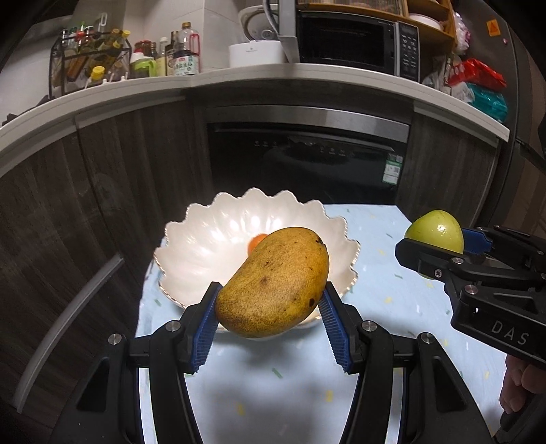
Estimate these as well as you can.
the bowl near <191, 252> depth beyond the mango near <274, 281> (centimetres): 21.7
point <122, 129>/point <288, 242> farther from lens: point <122, 129>
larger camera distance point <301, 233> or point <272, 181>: point <272, 181>
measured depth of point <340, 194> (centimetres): 58.2
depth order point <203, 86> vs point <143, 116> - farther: point <203, 86>
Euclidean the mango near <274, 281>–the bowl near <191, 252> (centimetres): 25.1
